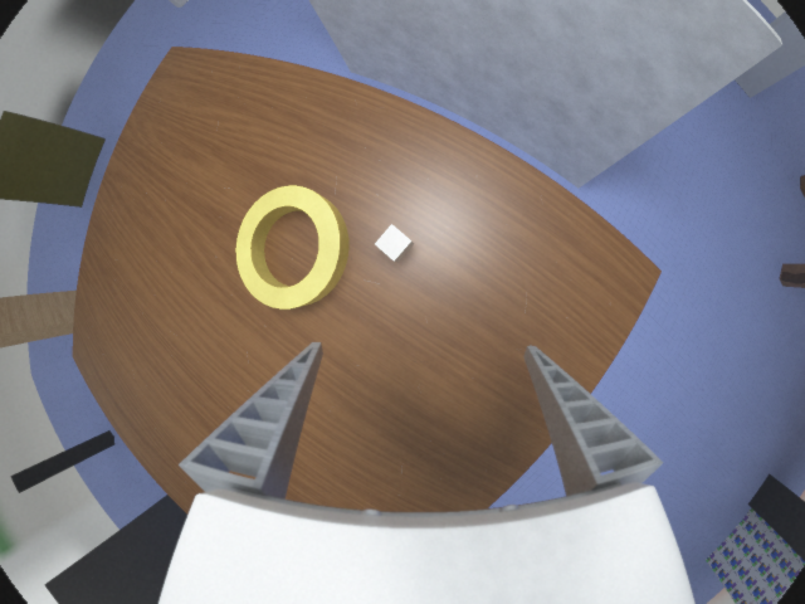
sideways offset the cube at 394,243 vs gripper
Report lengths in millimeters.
21 mm to the left
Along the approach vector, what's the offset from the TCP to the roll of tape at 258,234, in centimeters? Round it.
15 cm
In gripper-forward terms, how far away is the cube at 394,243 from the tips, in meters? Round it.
0.12 m
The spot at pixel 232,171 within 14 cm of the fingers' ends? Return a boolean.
false
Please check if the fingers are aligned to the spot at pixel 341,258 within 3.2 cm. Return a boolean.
false
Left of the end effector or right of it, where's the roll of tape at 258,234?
left
